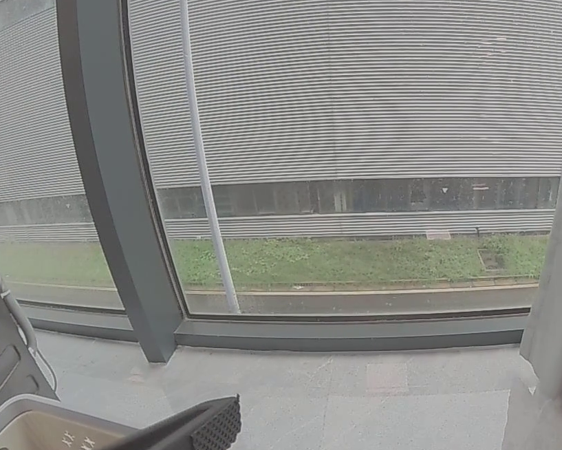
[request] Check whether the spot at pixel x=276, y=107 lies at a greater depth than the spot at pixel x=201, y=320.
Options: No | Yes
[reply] No
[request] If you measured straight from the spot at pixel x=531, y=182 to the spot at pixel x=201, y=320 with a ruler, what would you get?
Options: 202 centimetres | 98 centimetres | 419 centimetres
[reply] 98 centimetres
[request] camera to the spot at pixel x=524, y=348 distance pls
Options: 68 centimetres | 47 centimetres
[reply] 68 centimetres
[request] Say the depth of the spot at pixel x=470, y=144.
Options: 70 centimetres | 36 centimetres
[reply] 70 centimetres
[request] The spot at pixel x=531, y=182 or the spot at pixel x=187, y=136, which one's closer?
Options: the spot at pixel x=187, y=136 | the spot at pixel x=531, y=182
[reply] the spot at pixel x=531, y=182
